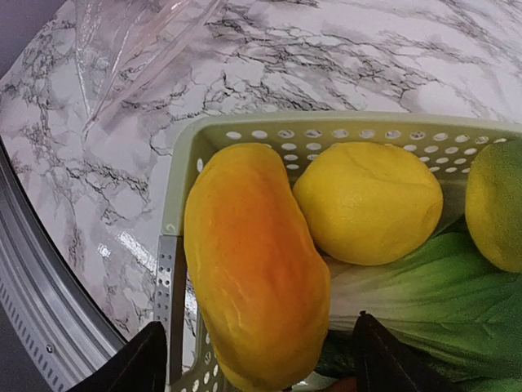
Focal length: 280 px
### What would it take, sideways and vertically, for the arm to point at the orange-yellow fruit located at 259,275 in millimeters? Number only. Positive means right and down.
[1, -21]

### What distance is the orange-yellow fruit located at 259,275 from the camera at in millimeters? Number only.
94

